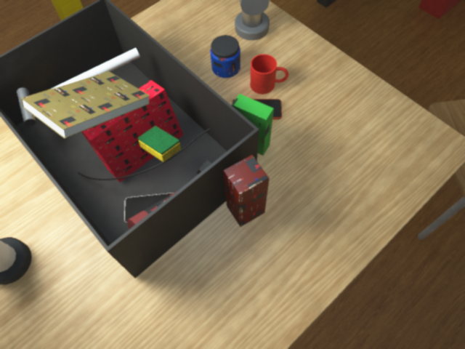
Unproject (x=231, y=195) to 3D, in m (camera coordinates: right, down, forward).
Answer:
(-0.002, 0.047, 0.897)

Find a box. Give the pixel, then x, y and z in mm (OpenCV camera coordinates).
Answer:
[245,190], at (28, 32, 823)

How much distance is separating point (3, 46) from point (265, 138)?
85.12 inches

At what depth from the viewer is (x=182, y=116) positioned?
115.0 centimetres

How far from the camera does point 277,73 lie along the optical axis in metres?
1.222

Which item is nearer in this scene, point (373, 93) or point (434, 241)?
point (373, 93)

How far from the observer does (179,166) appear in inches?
42.28

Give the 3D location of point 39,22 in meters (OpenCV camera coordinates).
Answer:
(-1.226, -0.968, 2.517)

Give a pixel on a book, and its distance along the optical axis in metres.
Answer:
(85, 103), 0.890 metres

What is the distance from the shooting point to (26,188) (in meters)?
1.056

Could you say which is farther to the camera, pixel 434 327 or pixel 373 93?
pixel 434 327

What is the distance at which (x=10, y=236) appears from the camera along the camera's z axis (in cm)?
99.5

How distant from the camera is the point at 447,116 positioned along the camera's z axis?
155.5 centimetres

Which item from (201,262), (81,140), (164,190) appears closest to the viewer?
(201,262)

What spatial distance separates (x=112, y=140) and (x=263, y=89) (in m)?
0.465

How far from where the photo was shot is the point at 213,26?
132.2cm

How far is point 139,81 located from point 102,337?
0.731m

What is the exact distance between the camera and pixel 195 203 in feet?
2.913

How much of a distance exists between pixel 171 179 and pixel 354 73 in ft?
2.127
